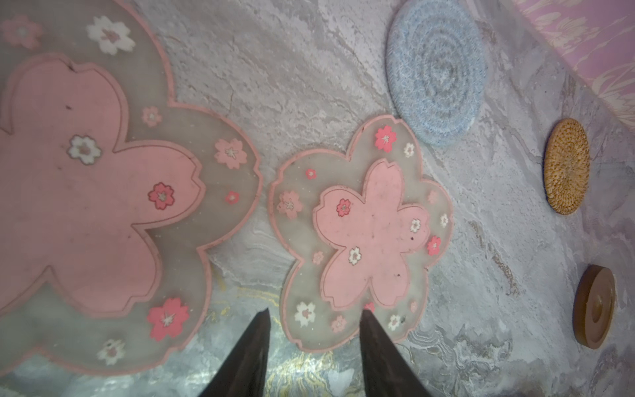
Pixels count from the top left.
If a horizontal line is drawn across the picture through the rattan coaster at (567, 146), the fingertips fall below it.
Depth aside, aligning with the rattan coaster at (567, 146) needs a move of 301 millimeters right and 18 millimeters up.
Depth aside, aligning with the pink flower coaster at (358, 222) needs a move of 31 millimeters right and 4 millimeters up.
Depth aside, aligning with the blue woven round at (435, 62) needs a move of 92 millimeters right and 96 millimeters up.
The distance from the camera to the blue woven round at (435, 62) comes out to 165 millimeters.
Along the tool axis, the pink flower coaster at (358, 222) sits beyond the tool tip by 65 millimeters.
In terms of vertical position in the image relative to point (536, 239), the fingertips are further down.
